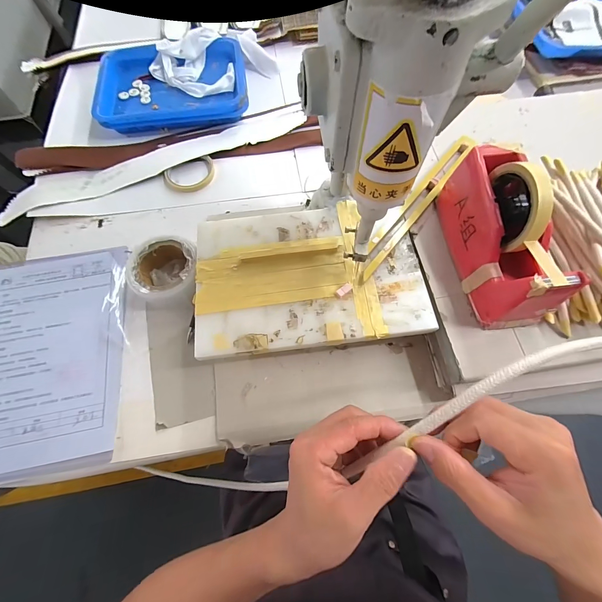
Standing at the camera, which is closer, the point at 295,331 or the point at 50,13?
the point at 295,331

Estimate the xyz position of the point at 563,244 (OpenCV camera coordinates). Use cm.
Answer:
(32.2, -7.0, 36.5)

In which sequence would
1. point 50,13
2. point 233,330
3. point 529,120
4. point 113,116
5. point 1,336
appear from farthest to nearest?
point 50,13, point 113,116, point 529,120, point 1,336, point 233,330

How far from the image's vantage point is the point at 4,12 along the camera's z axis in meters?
1.319

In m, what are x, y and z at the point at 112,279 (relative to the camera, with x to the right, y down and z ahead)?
(-0.287, -0.033, 0.453)

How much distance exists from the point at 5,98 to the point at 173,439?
179.5cm

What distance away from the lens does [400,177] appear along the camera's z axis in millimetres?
235

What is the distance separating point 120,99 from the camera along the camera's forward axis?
1.894ft

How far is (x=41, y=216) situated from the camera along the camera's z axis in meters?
0.494

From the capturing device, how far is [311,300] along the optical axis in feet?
1.254

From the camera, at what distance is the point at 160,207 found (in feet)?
1.679

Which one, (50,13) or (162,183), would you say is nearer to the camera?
(162,183)

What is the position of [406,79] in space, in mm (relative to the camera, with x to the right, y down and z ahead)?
(60, -125, 167)

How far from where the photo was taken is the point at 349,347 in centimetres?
42.1

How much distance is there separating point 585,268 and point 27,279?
758 millimetres

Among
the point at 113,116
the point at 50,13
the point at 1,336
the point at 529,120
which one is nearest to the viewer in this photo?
the point at 1,336

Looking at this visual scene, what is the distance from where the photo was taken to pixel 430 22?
0.142m

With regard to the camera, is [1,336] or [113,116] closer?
[1,336]

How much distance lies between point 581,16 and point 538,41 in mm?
151

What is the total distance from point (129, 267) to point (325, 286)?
0.892ft

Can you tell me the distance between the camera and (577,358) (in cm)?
35.0

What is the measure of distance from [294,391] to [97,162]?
533 mm

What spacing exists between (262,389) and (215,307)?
126 millimetres
